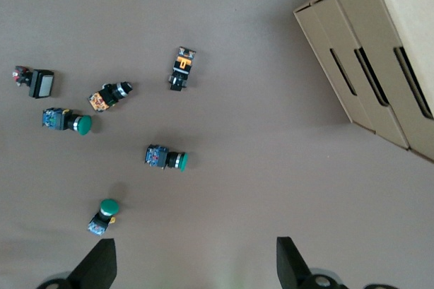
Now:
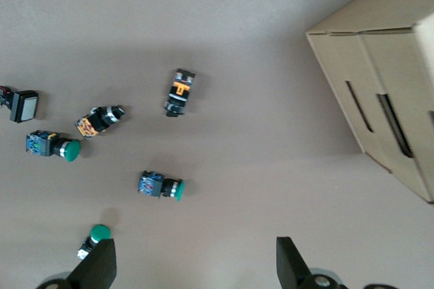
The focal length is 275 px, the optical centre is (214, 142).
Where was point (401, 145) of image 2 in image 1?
[378, 97]
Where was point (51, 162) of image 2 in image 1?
[65, 136]
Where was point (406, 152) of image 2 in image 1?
[383, 102]
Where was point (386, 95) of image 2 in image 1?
[361, 49]
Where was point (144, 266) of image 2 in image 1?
[150, 240]
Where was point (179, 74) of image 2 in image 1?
[182, 49]
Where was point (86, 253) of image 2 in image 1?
[96, 225]
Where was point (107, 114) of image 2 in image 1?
[117, 89]
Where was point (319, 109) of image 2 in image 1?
[309, 81]
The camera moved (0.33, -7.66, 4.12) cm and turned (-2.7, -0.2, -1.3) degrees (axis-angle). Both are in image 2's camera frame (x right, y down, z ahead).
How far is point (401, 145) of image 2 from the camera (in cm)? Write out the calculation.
Match in image 1: (378, 97)
Lens distortion: small
With the camera's turn undone = (378, 97) rotated by (2.7, 0.2, 1.3) degrees = (382, 87)
Parallax in y = 87 - 145 = -58 px
Pixels from centre = 87 - 142 = -55 px
Depth = (focal length * move down - pixels from centre * move ahead) / parallax = (275 * (-7.66) - (-55) * 4.12) / (-58) = (-2106.5 - (-226.6)) / (-58) = -1879.9 / (-58) = 32.4 cm
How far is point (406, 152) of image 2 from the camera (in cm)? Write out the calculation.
Match in image 1: (383, 102)
Lens distortion: small
With the camera's turn undone = (383, 102) rotated by (2.7, 0.2, 1.3) degrees = (387, 92)
Parallax in y = 92 - 152 = -60 px
Pixels from centre = 92 - 142 = -50 px
Depth = (focal length * move down - pixels from centre * move ahead) / parallax = (275 * (-7.66) - (-50) * 4.12) / (-60) = (-2106.5 - (-206)) / (-60) = -1900.5 / (-60) = 31.7 cm
